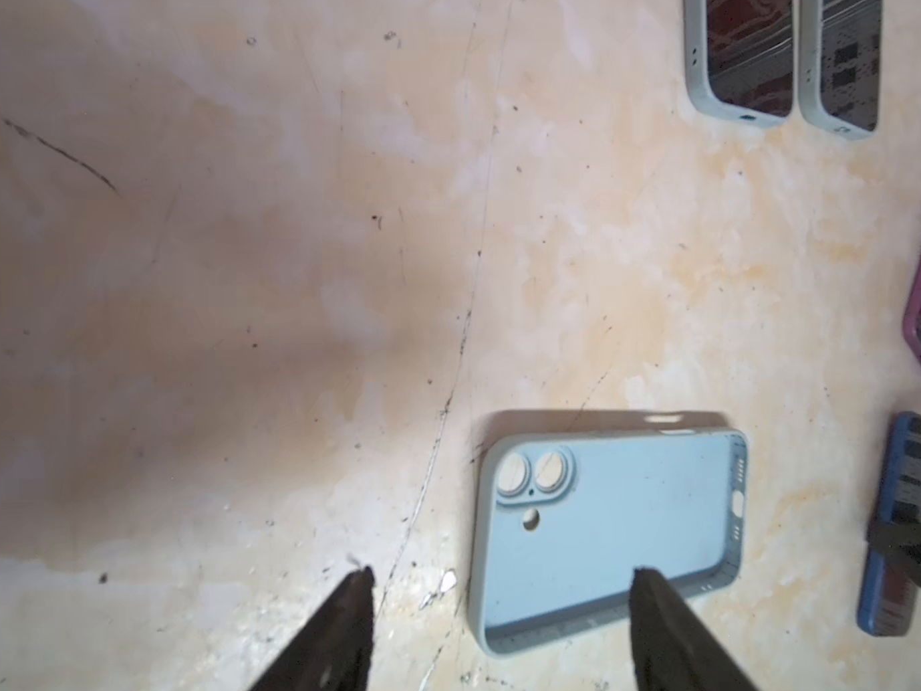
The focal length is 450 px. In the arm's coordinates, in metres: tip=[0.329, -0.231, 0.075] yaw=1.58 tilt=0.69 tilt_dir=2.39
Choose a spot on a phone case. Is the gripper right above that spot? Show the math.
Phone case: at (593, 507)
Going straight down, the gripper lands at: (401, 506)
Gap right in the picture ≈ 0.083 m
Gap up in the picture ≈ -0.014 m
Picture right, in the arm's axes = (cos(yaw), sin(yaw)) = (cos(1.58), sin(1.58)) = (-0.009, 1.000)
Picture up, in the arm's axes = (-sin(yaw), cos(yaw)) = (-1.000, -0.009)
Move = gap right × picture right + gap up × picture up = 0.083 × (-0.009, 1.000) + (-0.014) × (-1.000, -0.009) = (0.013, 0.083) m
Goal = tip + move = (0.329, -0.231) + (0.013, 0.083) = (0.342, -0.148) m
Distance to move = √(0.013² + 0.083²) = 0.084 m
Lined up (within 0.02 m)? 0.084 ≥ 0.02, so no
